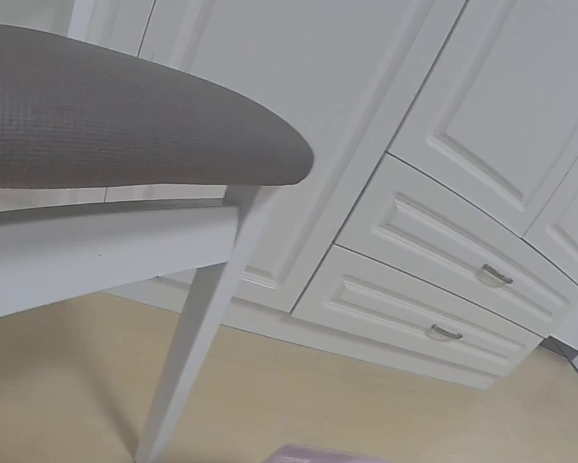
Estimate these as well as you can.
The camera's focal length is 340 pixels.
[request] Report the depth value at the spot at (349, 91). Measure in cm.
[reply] ~51.0 centimetres
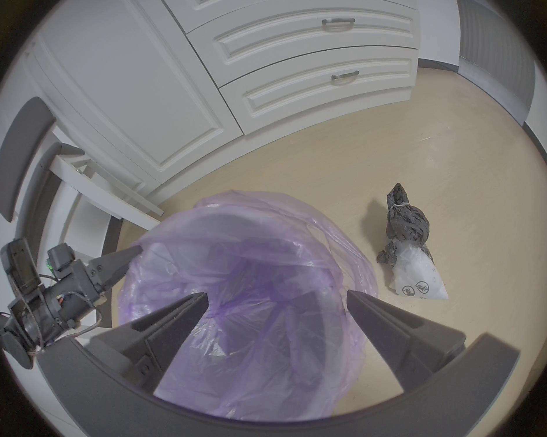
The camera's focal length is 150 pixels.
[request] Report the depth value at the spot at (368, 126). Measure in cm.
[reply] ~44.1 centimetres
